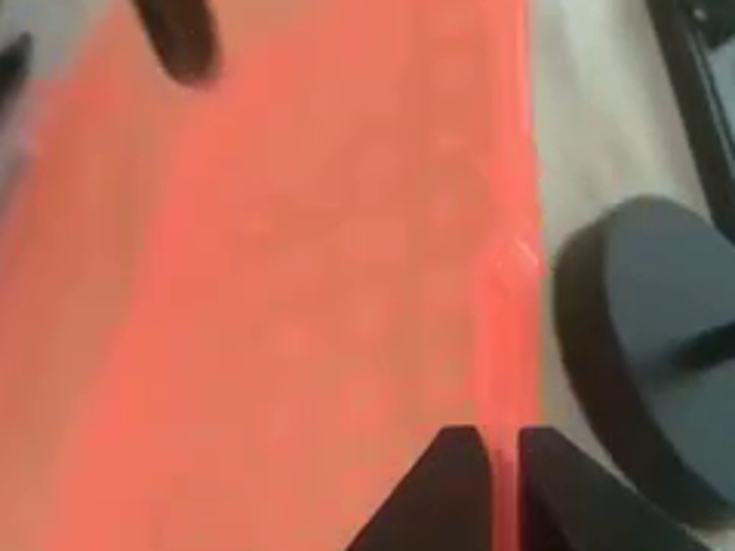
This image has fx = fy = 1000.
Operator: How far is the spot at pixel <711, 238> located from the spot at pixel <1, 201>? (in inches) Round it. Digits only.
Robot: 13
Operator: How far is the spot at pixel <699, 247> located from the spot at pixel <625, 330>? (in inches) Round it. Digits only.
Robot: 4
Operator: How far is the spot at pixel <675, 457> located from the spot at pixel <696, 300>? (in inches) Round it. Digits only.
Robot: 3
Operator: which is deeper the spot at pixel <625, 330> or the spot at pixel <711, 238>
Robot: spot at pixel <711, 238>
